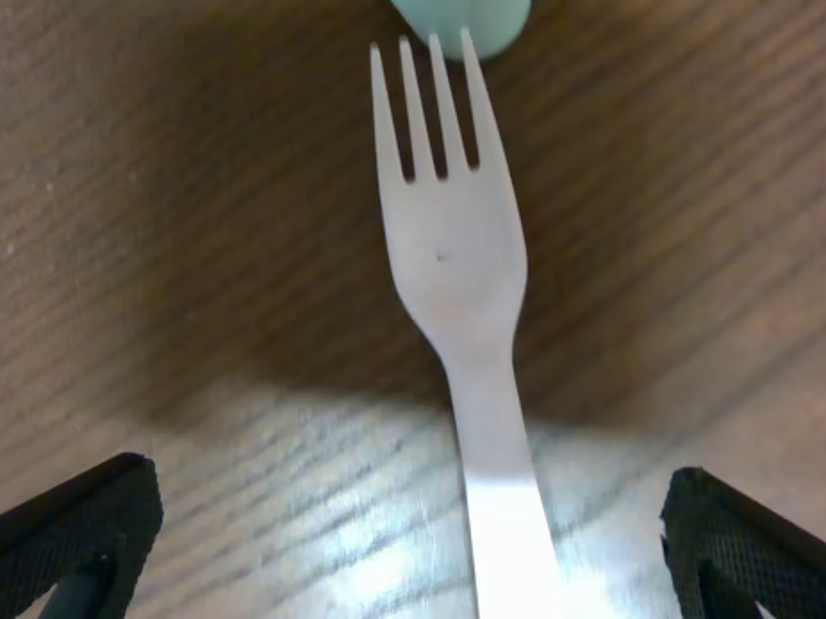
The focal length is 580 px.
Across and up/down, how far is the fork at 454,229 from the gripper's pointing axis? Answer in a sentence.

In the tool frame, pointing the fingers straight at the fork at 454,229 calls for a shift of 9 mm to the right and 37 mm up.

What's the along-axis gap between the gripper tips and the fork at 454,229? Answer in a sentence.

In the gripper's forward direction, the gap from the tips to the fork at 454,229 measures 34 mm.

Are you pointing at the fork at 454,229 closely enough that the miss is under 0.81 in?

No.

